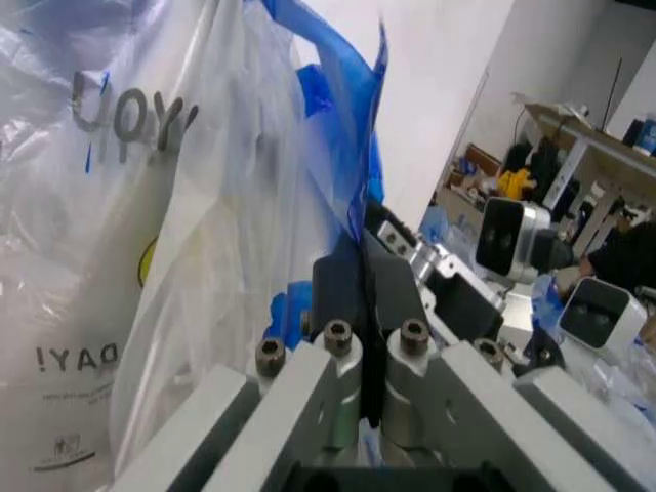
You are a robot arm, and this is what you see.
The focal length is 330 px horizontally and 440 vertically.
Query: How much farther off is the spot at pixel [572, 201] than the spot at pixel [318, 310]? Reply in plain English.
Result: My estimate is 2.048 m.
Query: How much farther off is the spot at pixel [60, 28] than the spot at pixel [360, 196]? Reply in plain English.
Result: My estimate is 0.075 m.
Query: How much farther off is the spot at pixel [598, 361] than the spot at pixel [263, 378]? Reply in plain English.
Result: My estimate is 0.181 m.
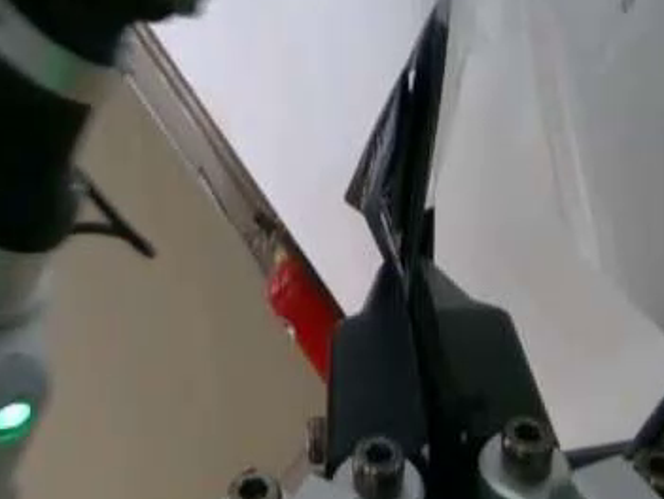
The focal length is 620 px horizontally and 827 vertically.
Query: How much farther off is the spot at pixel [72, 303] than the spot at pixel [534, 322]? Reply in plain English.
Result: My estimate is 1.405 m.
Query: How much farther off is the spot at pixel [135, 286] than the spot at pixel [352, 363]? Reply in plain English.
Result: My estimate is 2.000 m.
